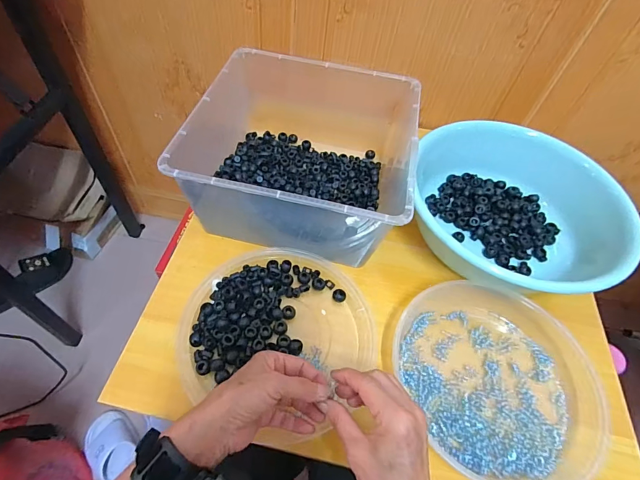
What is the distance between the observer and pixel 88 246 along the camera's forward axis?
39.22 inches

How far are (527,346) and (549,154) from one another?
277 millimetres

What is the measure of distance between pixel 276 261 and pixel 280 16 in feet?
1.384

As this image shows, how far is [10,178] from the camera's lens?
0.903 m

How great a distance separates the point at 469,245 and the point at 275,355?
362 millimetres

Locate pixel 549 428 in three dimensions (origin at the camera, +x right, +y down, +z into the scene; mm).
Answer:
(254, 209, 426)

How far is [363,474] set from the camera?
0.291m

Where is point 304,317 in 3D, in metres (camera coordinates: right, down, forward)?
(-0.021, 0.100, 0.471)

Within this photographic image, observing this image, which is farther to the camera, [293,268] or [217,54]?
[217,54]

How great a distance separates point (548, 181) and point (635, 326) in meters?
0.649

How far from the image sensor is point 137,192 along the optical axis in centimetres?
102.9

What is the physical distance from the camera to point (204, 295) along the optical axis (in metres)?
0.464

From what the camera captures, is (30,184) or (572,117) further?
(30,184)

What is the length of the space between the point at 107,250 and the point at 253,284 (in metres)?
0.799

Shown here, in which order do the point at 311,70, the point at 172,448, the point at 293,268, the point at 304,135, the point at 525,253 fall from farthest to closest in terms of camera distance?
the point at 304,135, the point at 311,70, the point at 525,253, the point at 293,268, the point at 172,448

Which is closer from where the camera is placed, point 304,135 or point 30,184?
point 304,135

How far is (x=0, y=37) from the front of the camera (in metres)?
0.595

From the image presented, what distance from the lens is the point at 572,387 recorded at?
468 mm

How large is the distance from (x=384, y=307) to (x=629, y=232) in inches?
13.06

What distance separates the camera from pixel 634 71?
60.0 centimetres

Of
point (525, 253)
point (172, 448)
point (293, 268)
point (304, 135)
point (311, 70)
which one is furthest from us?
point (304, 135)

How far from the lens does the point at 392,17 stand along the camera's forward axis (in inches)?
23.11

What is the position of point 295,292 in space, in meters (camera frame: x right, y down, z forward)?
(-0.034, 0.070, 0.484)
